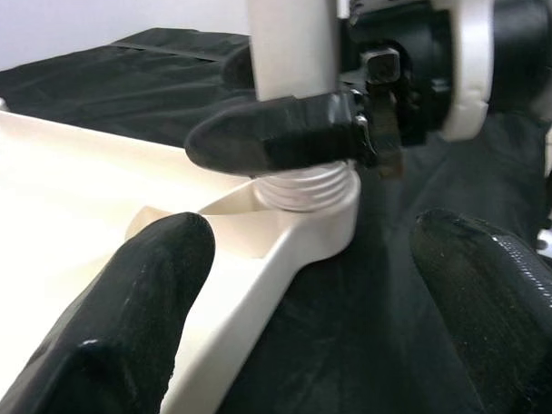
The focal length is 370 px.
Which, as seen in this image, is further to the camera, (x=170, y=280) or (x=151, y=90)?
(x=151, y=90)

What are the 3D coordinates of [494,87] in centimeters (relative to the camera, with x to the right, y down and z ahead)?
(7.5, -4.1, 12.5)

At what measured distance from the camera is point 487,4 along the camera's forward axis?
118mm

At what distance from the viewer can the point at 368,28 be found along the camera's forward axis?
125 mm

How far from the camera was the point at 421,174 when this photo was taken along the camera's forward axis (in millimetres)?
273

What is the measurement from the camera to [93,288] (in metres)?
0.065

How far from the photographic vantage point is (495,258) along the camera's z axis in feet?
0.228

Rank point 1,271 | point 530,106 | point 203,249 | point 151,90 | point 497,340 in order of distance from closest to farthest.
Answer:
point 497,340 < point 203,249 < point 530,106 < point 1,271 < point 151,90

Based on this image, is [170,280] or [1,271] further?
[1,271]

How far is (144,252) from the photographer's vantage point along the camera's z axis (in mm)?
73

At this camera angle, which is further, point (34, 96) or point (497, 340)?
point (34, 96)

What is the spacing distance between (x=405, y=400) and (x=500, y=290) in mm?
102

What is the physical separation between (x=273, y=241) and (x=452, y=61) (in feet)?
0.407

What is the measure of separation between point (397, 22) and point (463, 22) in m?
0.021

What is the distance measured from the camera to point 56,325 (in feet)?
0.203

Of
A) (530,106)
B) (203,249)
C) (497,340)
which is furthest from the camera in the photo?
(530,106)

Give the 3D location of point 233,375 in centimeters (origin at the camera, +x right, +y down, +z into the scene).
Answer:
(-1.8, 7.3, 16.1)

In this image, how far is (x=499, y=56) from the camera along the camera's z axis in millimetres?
119

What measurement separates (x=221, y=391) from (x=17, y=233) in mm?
177

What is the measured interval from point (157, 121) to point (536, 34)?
0.348 meters

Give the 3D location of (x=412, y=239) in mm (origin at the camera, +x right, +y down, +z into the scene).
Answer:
(37, 9, 100)

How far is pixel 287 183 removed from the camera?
0.593ft

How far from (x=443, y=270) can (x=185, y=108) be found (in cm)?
37.6
